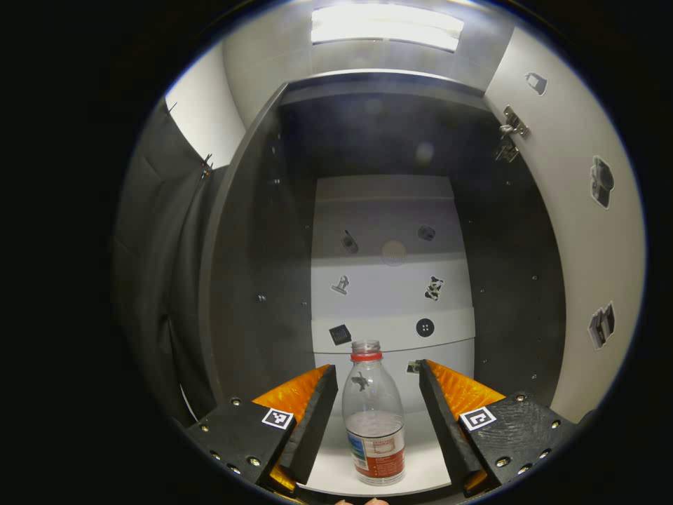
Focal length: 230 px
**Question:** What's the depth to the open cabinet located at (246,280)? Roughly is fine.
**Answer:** about 10 inches

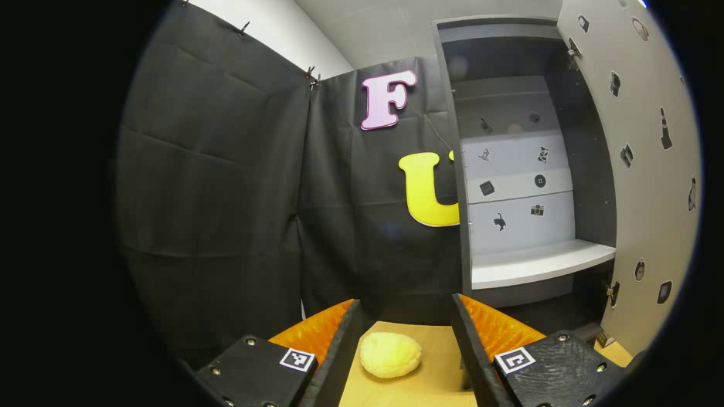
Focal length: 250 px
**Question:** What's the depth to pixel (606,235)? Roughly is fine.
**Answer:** about 14 inches

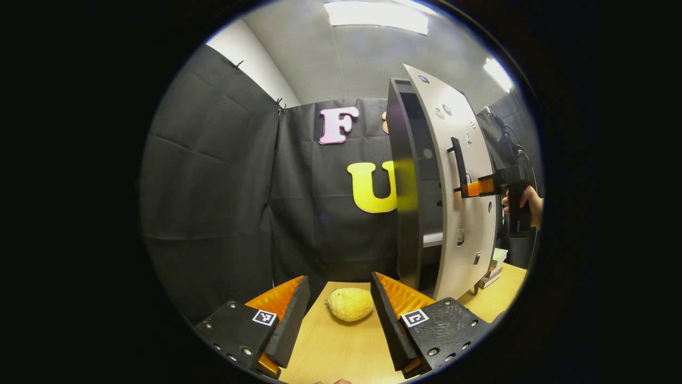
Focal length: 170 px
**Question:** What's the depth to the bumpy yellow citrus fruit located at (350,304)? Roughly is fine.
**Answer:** about 18 inches

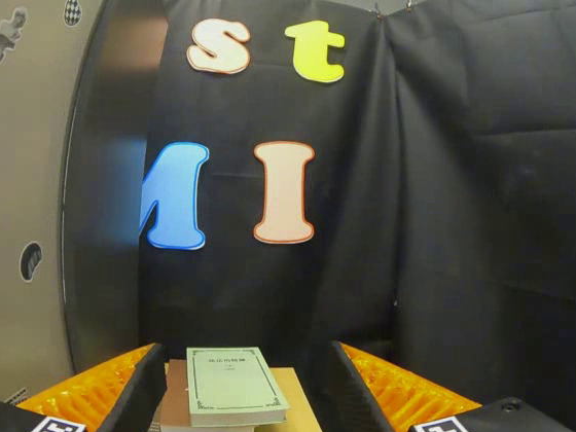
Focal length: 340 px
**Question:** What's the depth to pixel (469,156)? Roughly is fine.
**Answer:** about 25 inches

